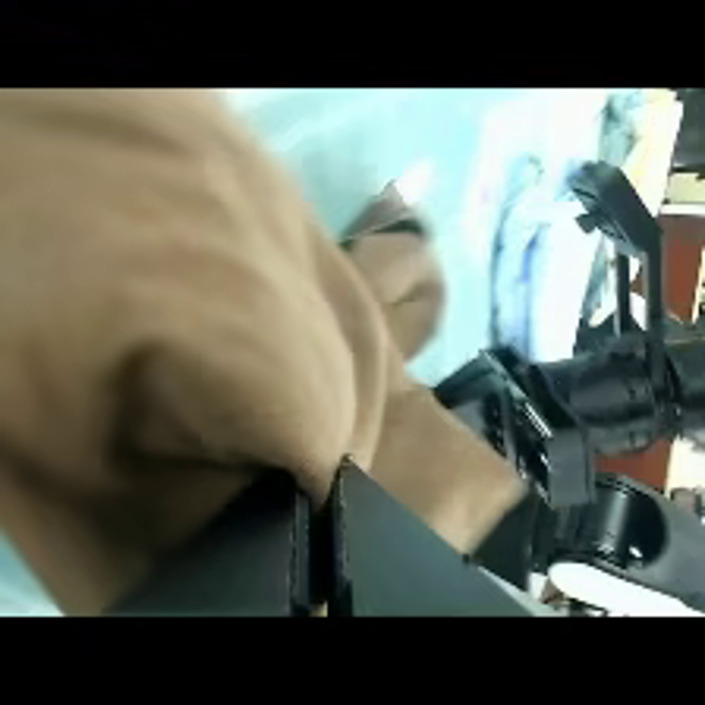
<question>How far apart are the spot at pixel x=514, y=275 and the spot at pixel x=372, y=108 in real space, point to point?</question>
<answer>37.0 centimetres</answer>
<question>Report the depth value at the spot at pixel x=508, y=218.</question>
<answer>73.6 centimetres</answer>
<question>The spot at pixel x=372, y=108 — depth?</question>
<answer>43.6 centimetres</answer>
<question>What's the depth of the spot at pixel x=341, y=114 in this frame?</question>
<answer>40.7 centimetres</answer>
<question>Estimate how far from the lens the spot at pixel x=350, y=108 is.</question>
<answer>41.5 centimetres</answer>
